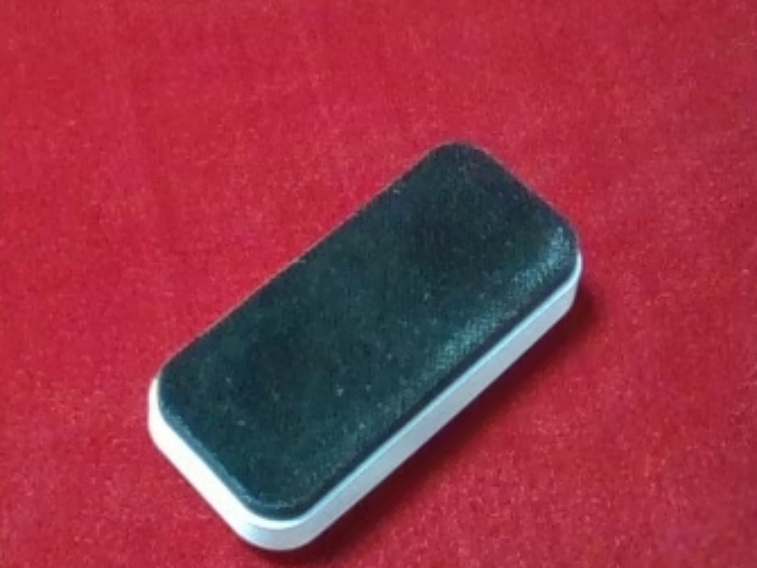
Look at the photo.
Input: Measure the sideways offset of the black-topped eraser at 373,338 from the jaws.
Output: right 0.035 m
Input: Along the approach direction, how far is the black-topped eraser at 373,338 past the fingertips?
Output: approx. 0.221 m
